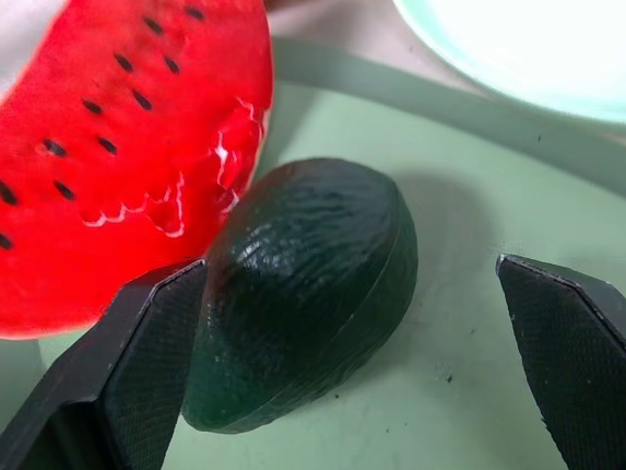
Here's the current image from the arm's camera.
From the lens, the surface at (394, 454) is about 0.124 metres away.
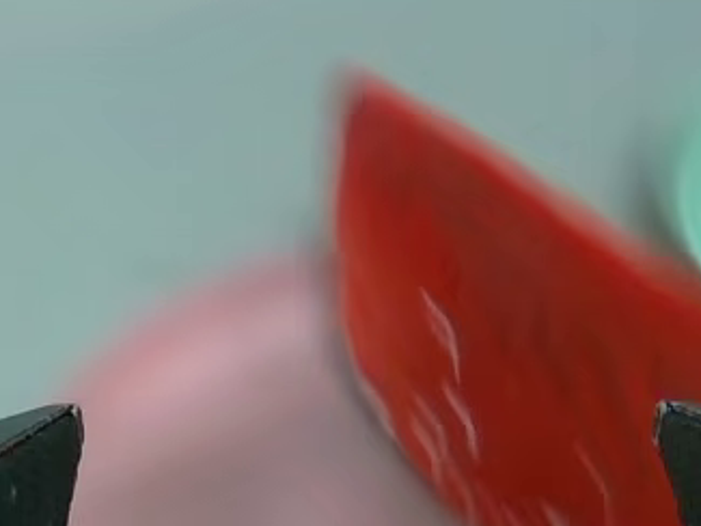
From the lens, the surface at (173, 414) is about 0.228 metres away.
